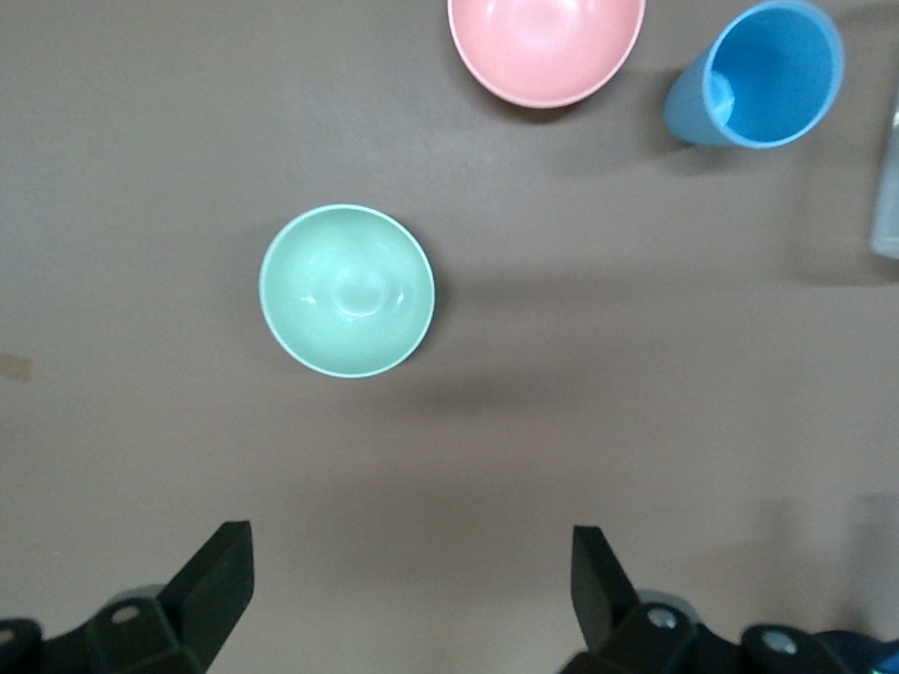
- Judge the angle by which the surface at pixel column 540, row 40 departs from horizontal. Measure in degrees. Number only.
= 4
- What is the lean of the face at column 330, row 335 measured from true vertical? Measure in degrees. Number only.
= 43
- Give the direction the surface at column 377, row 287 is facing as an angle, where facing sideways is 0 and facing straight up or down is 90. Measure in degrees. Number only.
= 84
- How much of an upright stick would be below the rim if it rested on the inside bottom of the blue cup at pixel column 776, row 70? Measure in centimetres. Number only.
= 10
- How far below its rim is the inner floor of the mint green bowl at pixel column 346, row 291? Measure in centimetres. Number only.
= 4
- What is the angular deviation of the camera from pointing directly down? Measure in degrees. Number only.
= 13
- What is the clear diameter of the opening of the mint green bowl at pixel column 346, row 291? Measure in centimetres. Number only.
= 12
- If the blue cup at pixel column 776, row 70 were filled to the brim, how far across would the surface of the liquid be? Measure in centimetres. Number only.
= 7
